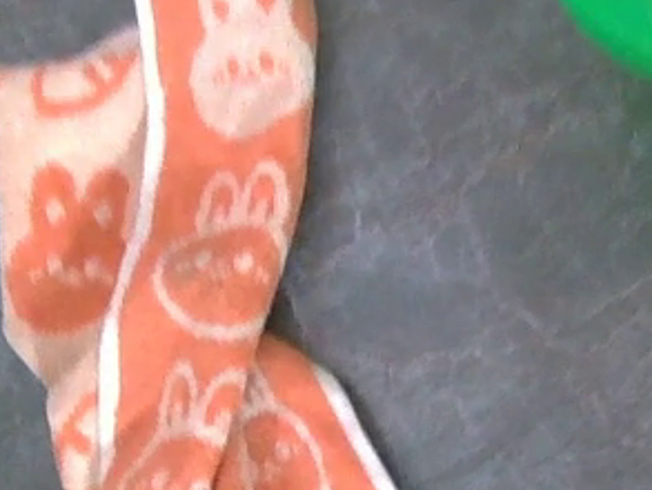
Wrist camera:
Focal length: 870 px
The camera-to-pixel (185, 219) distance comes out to 322 millimetres.
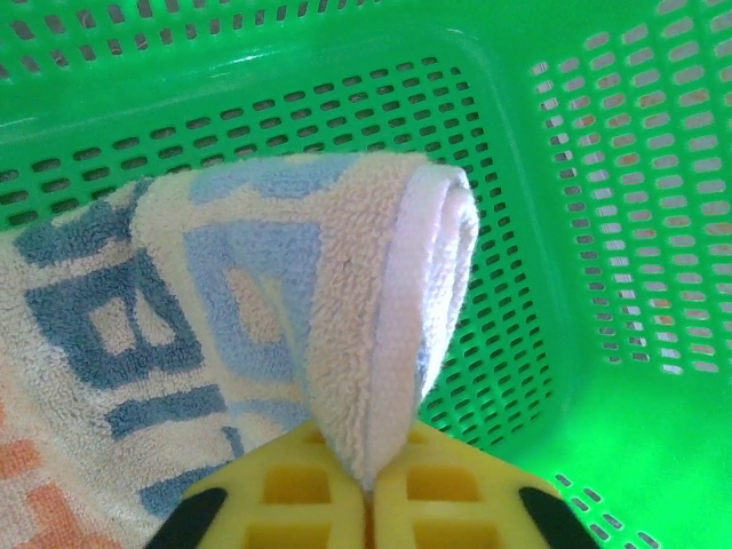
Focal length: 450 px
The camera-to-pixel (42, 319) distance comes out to 123 millimetres.
